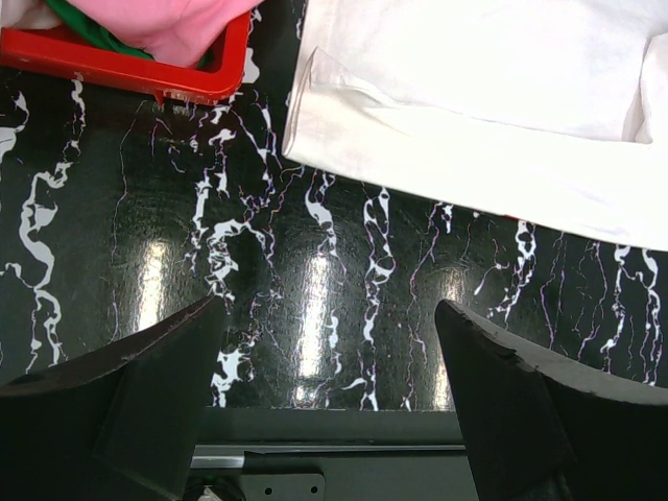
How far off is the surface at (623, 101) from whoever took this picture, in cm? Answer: Depth: 44.2 centimetres.
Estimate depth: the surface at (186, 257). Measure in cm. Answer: The surface at (186, 257) sits about 33.4 centimetres away.
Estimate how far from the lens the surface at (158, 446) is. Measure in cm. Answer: That's 9.4 centimetres.
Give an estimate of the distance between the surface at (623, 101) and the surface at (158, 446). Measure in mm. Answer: approx 543 millimetres
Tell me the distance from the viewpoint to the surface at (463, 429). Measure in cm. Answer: It's about 11.9 centimetres away.
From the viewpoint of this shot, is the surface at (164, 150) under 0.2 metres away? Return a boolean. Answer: false
